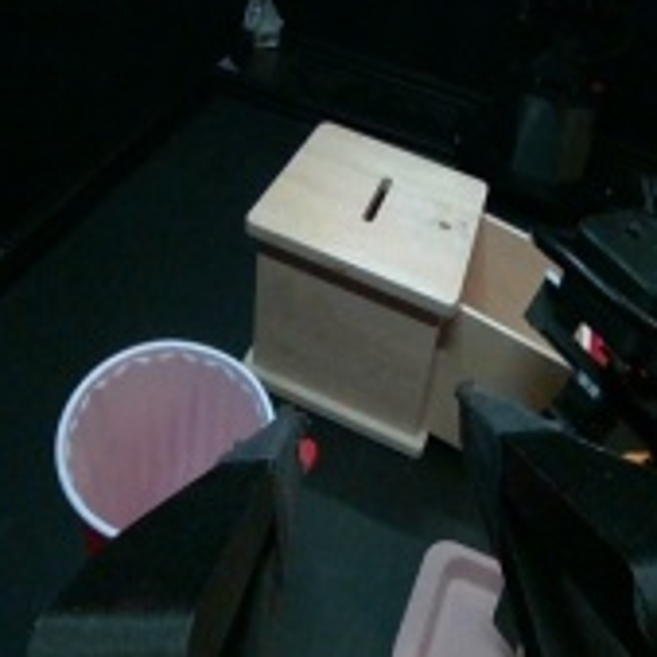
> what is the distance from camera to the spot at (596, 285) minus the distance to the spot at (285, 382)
Something like -23.0 cm.
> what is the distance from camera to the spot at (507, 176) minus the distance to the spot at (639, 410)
Something like 42.2 cm.
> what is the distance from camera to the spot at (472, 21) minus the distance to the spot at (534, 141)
Something like 20.1 cm.
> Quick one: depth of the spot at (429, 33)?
That's 92.1 cm.
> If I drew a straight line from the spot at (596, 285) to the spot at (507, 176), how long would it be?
Looks like 46.3 cm.
